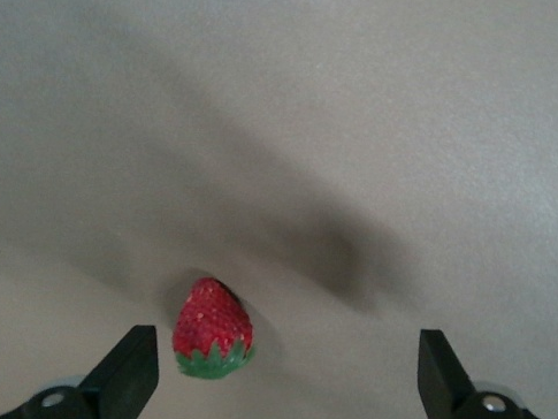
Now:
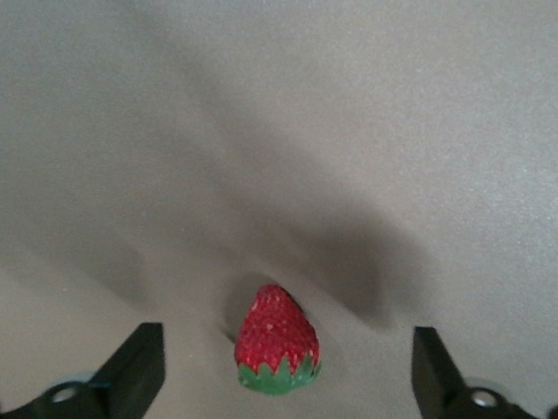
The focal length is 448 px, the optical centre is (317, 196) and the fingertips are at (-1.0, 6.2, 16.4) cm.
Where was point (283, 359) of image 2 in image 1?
[213, 344]
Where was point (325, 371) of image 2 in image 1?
[262, 353]
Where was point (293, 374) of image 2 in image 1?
[225, 358]
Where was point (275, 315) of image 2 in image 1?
[206, 305]
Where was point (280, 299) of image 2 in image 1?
[212, 290]
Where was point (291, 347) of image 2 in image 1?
[221, 332]
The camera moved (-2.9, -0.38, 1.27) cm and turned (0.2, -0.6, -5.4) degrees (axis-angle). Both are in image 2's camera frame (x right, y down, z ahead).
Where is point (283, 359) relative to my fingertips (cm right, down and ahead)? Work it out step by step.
Same point in image 1: (213, 344)
Lens distortion: small
Corrected for the turn = (213, 344) rotated by (-0.2, 0.6, 5.4) degrees = (204, 335)
Parallax in x = 204 − 283 = -79 px
Pixels from centre = 204 − 317 = -113 px
Depth = (focal length × move right − pixels from centre × move ahead) / parallax = (448 × (-2.9) − (-113) × 1.27) / (-79) = (-1299.2 − (-143.51)) / (-79) = -1155.69 / (-79) = 14.6 cm
Right of the camera = (x − centre x) × depth / focal length = (283 − 317) × 14.6 / 448 = -1.1 cm
Down from the camera = (y − centre y) × depth / focal length = (359 − 196) × 14.6 / 448 = 5.3 cm
Offset = (right, down, depth) − fingertips = (-1.1, 5.3, 14.6) − (-1.0, 6.2, 16.4) = (-0.1, -0.9, -1.8) cm
Is that point where the fingertips would close? yes
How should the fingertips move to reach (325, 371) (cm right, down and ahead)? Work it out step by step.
Same point in image 1: (262, 353)
Lens distortion: small
Corrected for the turn = (262, 353) rotated by (-0.2, 0.6, 5.4) degrees = (252, 349)
Parallax in x = 252 − 325 = -73 px
Pixels from centre = 252 − 317 = -65 px
Depth = (focal length × move right − pixels from centre × move ahead) / parallax = (448 × (-2.9) − (-65) × 1.27) / (-73) = (-1299.2 − (-82.55)) / (-73) = -1216.65 / (-73) = 16.7 cm
Right of the camera = (x − centre x) × depth / focal length = (325 − 317) × 16.7 / 448 = 0.3 cm
Down from the camera = (y − centre y) × depth / focal length = (371 − 196) × 16.7 / 448 = 6.5 cm
Offset = (right, down, depth) − fingertips = (0.3, 6.5, 16.7) − (-1.0, 6.2, 16.4) = (1.3, 0.3, 0.3) cm
Is that point where the fingertips would close? yes
